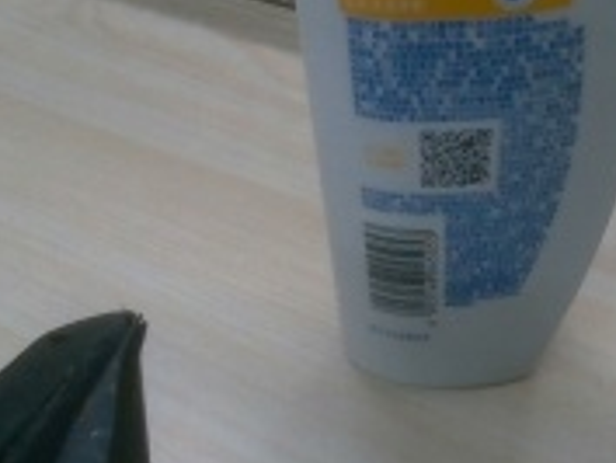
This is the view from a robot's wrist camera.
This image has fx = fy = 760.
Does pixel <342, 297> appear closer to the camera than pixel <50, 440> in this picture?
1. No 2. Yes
1

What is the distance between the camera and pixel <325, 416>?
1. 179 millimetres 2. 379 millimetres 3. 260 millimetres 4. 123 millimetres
1

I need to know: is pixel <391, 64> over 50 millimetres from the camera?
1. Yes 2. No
1

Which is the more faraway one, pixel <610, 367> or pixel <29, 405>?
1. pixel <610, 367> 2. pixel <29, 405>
1

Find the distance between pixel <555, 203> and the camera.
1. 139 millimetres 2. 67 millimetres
1

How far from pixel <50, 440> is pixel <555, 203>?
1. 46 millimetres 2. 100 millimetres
2

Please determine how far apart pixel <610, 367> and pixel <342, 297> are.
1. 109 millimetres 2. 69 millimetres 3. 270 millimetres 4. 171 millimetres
2

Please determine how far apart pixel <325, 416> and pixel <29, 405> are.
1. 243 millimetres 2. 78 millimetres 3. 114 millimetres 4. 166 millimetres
3

